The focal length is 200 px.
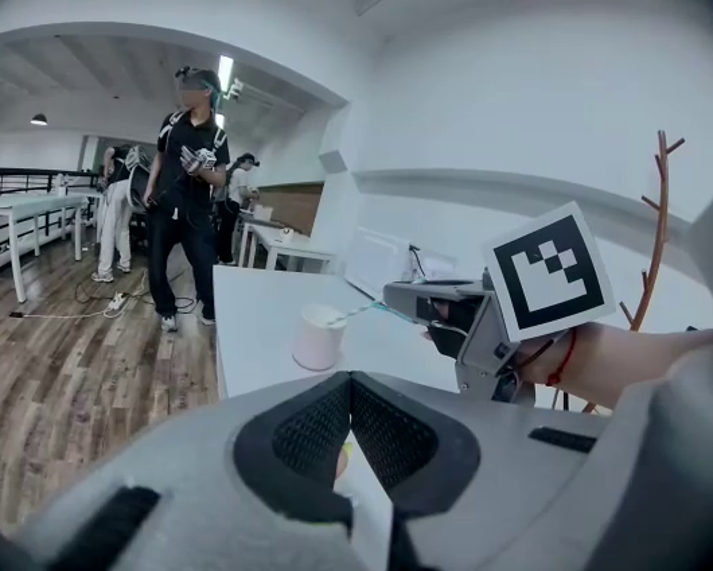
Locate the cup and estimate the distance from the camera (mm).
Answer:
(319, 338), 317 mm

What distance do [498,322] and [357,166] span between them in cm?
183.0

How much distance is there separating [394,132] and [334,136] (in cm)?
60.6

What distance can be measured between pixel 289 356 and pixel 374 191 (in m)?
1.607

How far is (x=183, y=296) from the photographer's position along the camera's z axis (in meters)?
1.542

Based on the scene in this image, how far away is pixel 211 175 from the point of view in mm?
932

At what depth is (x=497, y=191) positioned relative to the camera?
93.4 cm

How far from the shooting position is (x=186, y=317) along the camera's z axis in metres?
1.321

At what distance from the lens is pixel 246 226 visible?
7.327ft

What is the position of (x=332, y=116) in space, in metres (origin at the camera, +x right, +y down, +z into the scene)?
(-0.219, -1.670, 1.632)

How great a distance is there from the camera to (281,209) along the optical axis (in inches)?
131.19

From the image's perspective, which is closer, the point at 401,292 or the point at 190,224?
the point at 401,292

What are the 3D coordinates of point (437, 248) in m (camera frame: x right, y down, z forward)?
(0.508, -0.227, 1.210)

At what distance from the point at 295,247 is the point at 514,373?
1.465 meters

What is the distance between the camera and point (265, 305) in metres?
0.495

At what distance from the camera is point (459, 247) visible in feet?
3.633

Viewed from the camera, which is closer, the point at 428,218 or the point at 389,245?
the point at 389,245

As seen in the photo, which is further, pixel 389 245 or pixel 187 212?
pixel 187 212

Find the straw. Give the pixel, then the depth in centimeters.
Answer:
[342,318], 35.3 centimeters
